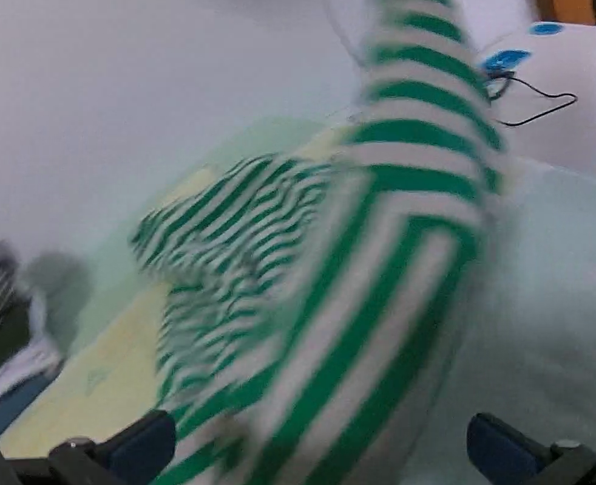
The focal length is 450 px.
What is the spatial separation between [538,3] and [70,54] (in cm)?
119.9

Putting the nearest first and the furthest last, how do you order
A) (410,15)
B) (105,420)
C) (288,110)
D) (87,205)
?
(410,15) < (105,420) < (87,205) < (288,110)

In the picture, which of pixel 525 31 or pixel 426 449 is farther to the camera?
pixel 525 31

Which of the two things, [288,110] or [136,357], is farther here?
[288,110]

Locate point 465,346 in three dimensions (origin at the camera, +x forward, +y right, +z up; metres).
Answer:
(0.252, 0.100, -0.060)

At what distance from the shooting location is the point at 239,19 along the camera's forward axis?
2.277 ft

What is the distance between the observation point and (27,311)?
50.4 cm

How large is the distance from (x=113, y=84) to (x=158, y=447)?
25.15 inches

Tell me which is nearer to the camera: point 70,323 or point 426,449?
point 426,449

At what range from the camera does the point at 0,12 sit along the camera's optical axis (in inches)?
19.41

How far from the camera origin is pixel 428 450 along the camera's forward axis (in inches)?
8.41

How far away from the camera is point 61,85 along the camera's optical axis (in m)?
0.583

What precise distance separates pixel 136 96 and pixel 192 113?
9.8 cm

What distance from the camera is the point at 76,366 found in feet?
1.510

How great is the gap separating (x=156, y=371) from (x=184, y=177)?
0.399 m

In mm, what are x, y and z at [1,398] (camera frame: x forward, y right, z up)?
(438, -363, -170)

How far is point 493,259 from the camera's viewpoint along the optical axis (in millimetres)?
293

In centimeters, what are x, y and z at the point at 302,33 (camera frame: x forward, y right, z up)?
(75.8, 0.3, 37.8)

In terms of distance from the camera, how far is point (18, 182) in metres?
0.587

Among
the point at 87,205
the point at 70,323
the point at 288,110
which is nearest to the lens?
the point at 70,323

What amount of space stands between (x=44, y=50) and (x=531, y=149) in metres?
0.720

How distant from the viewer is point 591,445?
171 millimetres

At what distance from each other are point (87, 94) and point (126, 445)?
638mm
